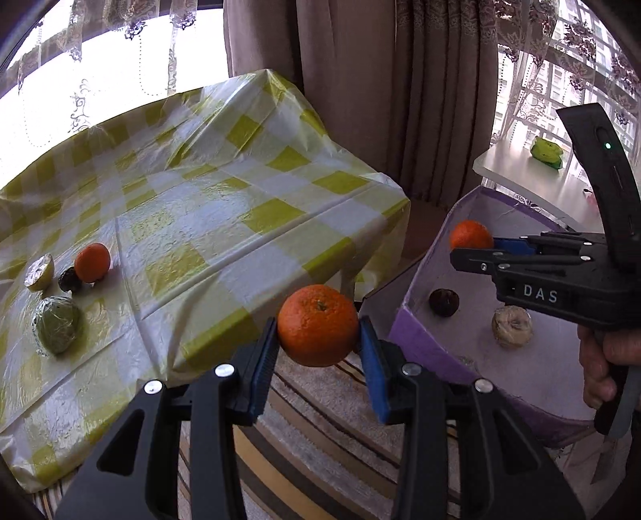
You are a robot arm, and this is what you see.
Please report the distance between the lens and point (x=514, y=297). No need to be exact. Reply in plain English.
Approximately 10 cm.
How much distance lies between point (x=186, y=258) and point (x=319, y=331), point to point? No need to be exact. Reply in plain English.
They're about 17 cm apart.
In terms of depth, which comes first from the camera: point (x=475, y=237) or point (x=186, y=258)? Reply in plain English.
Looks like point (x=475, y=237).
